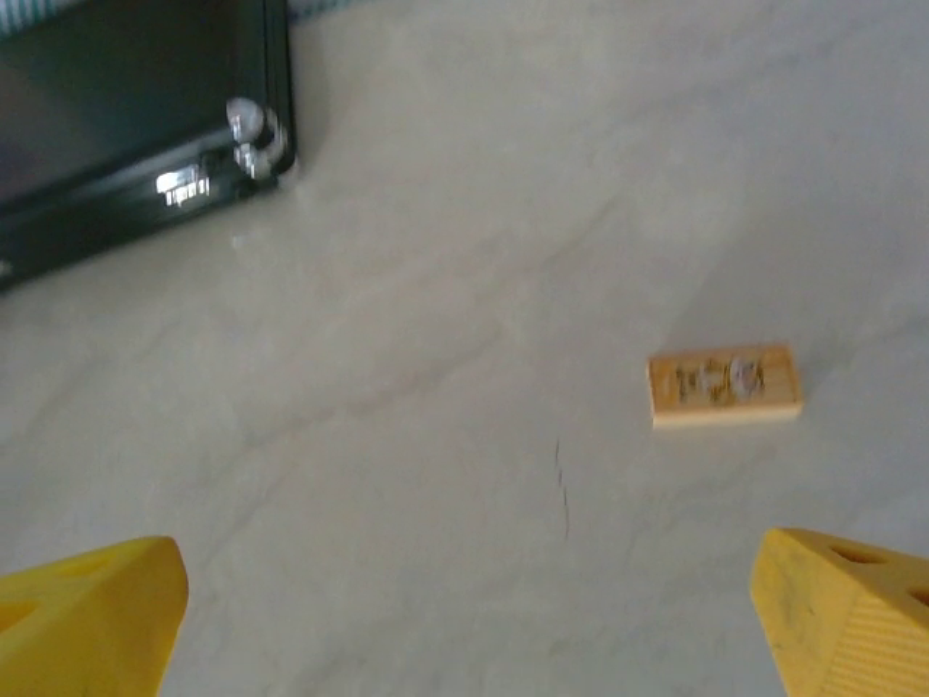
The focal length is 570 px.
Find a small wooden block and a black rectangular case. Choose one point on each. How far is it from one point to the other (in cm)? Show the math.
Small wooden block: at (736, 384), depth ≈ 24.6 cm
Black rectangular case: at (147, 109), depth ≈ 35.4 cm
Difference in the image plane ≈ 35.6 cm
Depth difference = 35.4 - 24.6 = 10.8 cm
Total distance = √(difference in the image plane² + depth difference²) = √(35.6² + 10.8²) = 37.2 cm
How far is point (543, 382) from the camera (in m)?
0.285
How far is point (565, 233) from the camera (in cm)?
31.4
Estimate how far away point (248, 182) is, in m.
0.366
